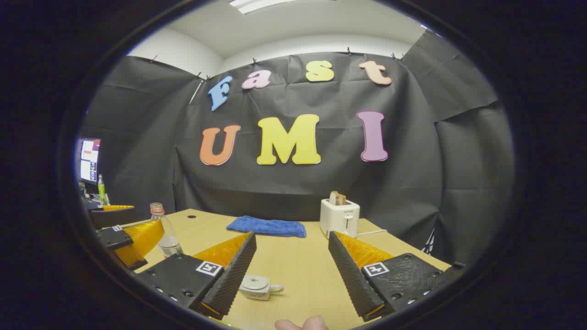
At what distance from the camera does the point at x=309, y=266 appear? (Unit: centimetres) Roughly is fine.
34 cm
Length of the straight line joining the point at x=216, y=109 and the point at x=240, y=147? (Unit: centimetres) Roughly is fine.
50 cm
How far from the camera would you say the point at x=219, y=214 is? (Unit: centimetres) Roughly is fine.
82 cm
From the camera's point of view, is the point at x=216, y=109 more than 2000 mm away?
no
